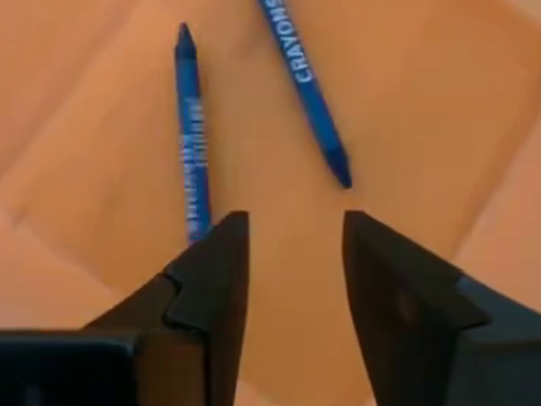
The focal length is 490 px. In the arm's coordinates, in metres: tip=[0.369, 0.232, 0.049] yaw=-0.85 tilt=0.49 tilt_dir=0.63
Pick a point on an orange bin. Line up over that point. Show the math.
Orange bin: pixel (481, 56)
Where the gripper would land: (281, 230)
Offset right in the picture ≈ 0.075 m
Offset up in the picture ≈ 0.063 m
Picture right, in the arm's axes = (cos(yaw), sin(yaw)) = (cos(-0.85), sin(-0.85)) = (0.660, -0.751)
Picture up, in the arm's axes = (-sin(yaw), cos(yaw)) = (0.751, 0.660)
Move = offset right × picture right + offset up × picture up = 0.075 × (0.660, -0.751) + 0.063 × (0.751, 0.660) = (0.097, -0.015) m
Goal = tip + move = (0.369, 0.232) + (0.097, -0.015) = (0.466, 0.217) m
Length of the move = √(0.097² + (-0.015)²) = 0.098 m
Lined up before moving (within 0.02 m)? 0.098 ≥ 0.02, so no
